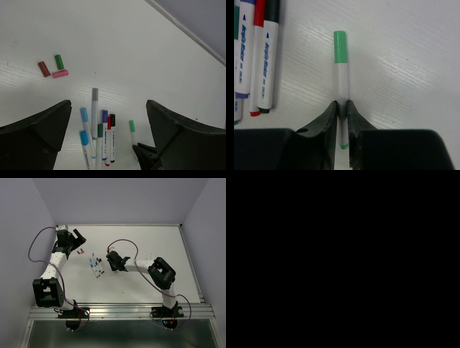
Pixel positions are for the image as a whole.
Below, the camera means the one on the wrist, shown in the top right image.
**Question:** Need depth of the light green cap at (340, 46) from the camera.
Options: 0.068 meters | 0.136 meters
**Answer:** 0.136 meters

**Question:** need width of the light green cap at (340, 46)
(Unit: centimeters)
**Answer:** 1.2 centimeters

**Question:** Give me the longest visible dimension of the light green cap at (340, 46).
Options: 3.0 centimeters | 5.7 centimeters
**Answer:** 3.0 centimeters

